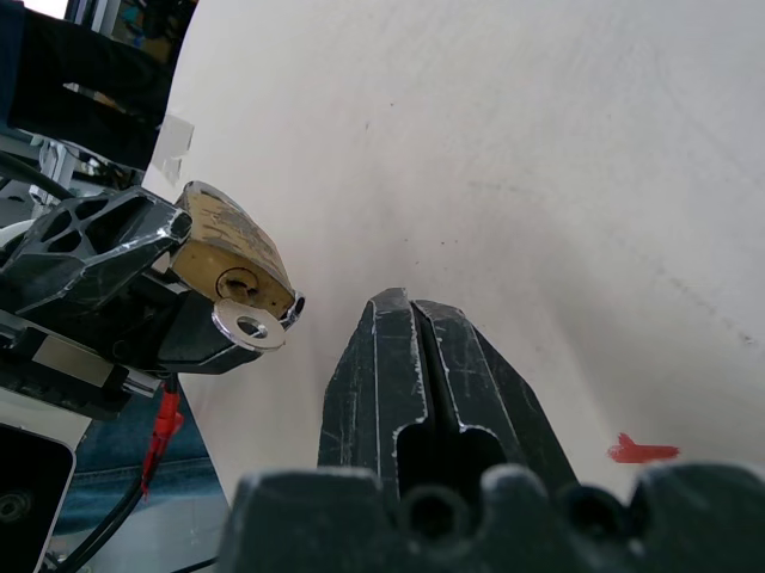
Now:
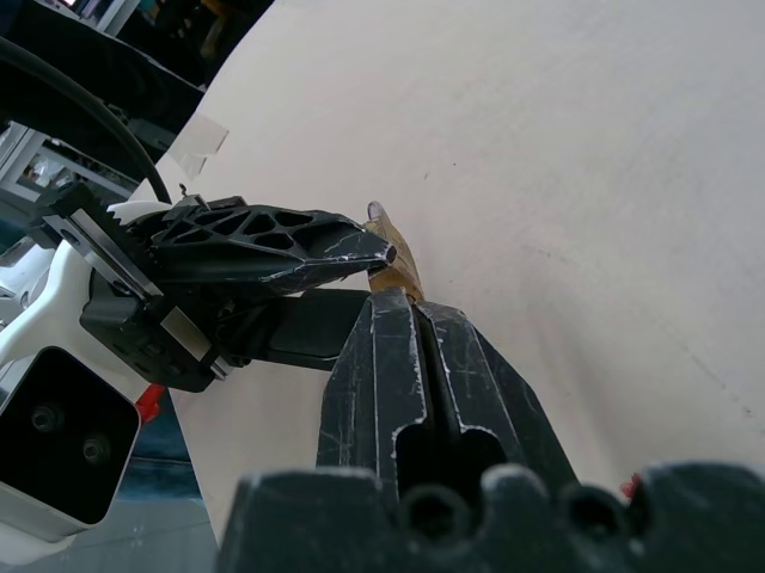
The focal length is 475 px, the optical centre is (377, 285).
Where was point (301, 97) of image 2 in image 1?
[248, 71]
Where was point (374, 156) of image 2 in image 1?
[319, 117]
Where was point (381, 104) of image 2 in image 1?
[318, 57]
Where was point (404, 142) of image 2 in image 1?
[343, 93]
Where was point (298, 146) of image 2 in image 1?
[252, 125]
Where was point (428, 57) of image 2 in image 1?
out of view
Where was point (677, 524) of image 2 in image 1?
on the gripper
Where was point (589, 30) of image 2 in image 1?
out of view
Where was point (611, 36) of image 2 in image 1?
out of view
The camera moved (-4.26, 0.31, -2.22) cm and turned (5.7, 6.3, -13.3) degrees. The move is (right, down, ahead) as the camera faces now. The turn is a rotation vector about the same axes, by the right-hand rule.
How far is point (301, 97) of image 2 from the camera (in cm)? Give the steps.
Same point in image 1: (248, 71)
Lens distortion: small
Without the rotation = (248, 71) rotated by (-5.7, -6.3, 13.3) degrees = (245, 91)
Parallax in x = 245 - 301 = -56 px
Pixels from centre = 245 - 377 = -132 px
Depth = (focal length × move right - pixels from centre × move ahead) / parallax = (475 × (-4.26) - (-132) × (-2.22)) / (-56) = (-2023.5 - 293.04) / (-56) = -2316.54 / (-56) = 41.4 cm
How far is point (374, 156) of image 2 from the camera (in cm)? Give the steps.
Same point in image 1: (319, 117)
Lens distortion: small
Without the rotation = (319, 117) rotated by (-5.7, -6.3, 13.3) degrees = (303, 152)
Parallax in x = 303 - 374 = -71 px
Pixels from centre = 303 - 377 = -74 px
Depth = (focal length × move right - pixels from centre × move ahead) / parallax = (475 × (-4.26) - (-74) × (-2.22)) / (-71) = (-2023.5 - 164.28) / (-71) = -2187.78 / (-71) = 30.8 cm
